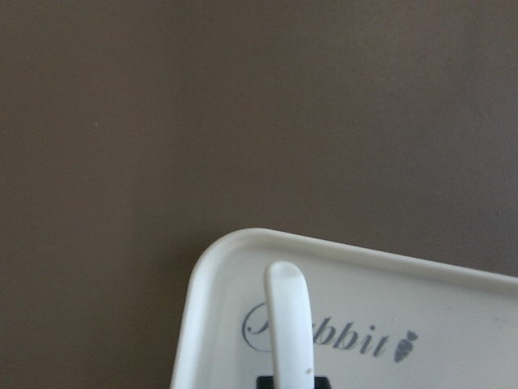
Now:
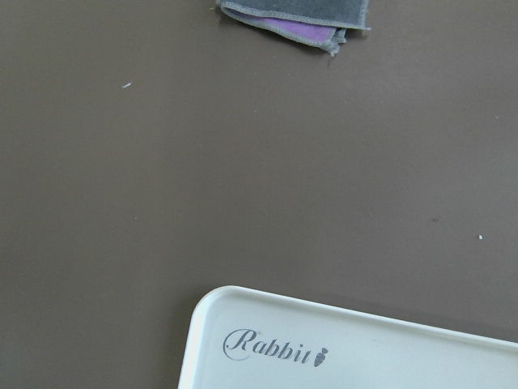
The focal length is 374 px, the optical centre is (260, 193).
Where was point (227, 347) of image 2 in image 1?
[249, 330]
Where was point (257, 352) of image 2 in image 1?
hidden
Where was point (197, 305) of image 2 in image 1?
[199, 259]
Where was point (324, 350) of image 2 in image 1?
[411, 335]
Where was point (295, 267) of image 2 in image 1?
[359, 199]
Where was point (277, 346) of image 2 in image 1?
[332, 329]
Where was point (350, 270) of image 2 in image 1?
[452, 203]
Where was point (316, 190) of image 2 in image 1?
[394, 76]
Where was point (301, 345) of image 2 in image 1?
[372, 327]
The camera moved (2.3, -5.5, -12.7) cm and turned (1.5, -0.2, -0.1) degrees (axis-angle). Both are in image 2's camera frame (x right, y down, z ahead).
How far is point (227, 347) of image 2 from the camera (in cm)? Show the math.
Same point in image 1: (249, 330)
Lens distortion: small
Without the rotation = (249, 330) rotated by (-1.5, 0.2, 0.1) degrees = (250, 341)
Shift in x = 250 − 227 = 23 px
Pixels from centre = 250 − 260 = -10 px
Depth = (focal length × move right − pixels from centre × move ahead) / shift = (374 × 2.3 − (-10) × (-12.7)) / 23 = (860.2 − 127) / 23 = 733.2 / 23 = 31.9 cm
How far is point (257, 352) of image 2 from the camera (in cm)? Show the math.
Same point in image 1: hidden, so can't triangulate
Depth ≈ 31.7 cm
